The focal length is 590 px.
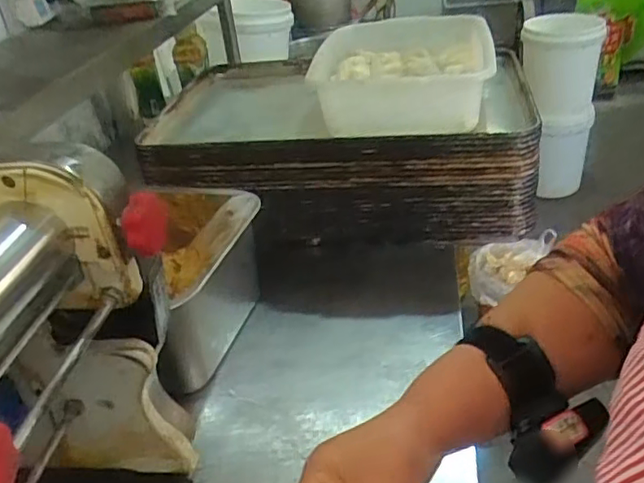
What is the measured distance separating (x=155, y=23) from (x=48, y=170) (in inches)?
35.81

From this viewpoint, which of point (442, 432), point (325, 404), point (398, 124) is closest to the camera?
point (442, 432)

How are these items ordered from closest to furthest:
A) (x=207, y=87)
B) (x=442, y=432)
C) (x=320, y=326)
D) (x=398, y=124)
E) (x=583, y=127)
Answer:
(x=442, y=432) → (x=320, y=326) → (x=398, y=124) → (x=207, y=87) → (x=583, y=127)

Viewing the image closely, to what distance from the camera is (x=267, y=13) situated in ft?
6.328

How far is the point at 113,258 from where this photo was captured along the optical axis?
1.441 ft

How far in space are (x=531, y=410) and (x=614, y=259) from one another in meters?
0.118

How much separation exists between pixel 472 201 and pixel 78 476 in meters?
0.616

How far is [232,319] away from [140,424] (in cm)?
26.4

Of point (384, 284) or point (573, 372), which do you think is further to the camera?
point (384, 284)

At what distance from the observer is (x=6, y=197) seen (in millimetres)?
417

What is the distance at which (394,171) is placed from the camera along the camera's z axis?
863 millimetres

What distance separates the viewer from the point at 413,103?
85.5 cm

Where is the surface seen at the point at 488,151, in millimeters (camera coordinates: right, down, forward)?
(235, -127, 827)

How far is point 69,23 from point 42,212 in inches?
37.08

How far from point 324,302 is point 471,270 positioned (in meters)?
1.039

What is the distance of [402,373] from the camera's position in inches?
27.74

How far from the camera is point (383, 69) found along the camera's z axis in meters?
1.059

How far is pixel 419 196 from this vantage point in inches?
34.68

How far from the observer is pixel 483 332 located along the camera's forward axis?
407 mm

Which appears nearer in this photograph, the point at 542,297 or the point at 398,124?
the point at 542,297

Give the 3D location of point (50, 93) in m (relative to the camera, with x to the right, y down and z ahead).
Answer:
(-0.377, -0.206, 0.834)

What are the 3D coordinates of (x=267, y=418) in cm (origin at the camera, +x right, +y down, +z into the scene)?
(-6.1, 19.8, 66.4)

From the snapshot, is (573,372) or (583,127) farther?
(583,127)
